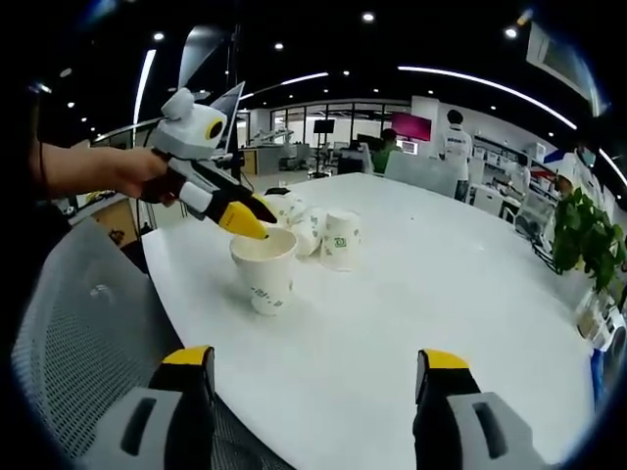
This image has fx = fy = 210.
larger camera distance the spot at (x=441, y=331) or the spot at (x=305, y=270)	spot at (x=305, y=270)
depth of the spot at (x=363, y=208) (cm)	62
camera-to-spot at (x=459, y=151) distance (cm)	165
the spot at (x=263, y=335) camera depth (cm)	22
less depth (the spot at (x=276, y=269) vs the spot at (x=273, y=182))	spot at (x=276, y=269)
